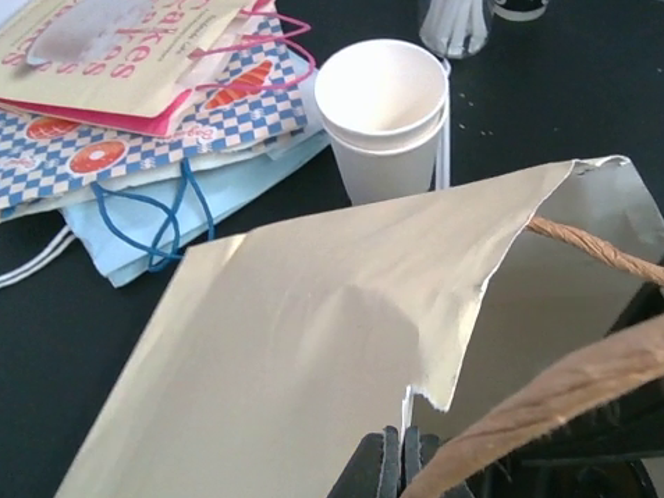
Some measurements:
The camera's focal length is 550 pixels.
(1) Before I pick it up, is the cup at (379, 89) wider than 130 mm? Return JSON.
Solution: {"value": false}
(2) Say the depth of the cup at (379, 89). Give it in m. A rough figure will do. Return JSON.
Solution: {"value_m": 0.36}
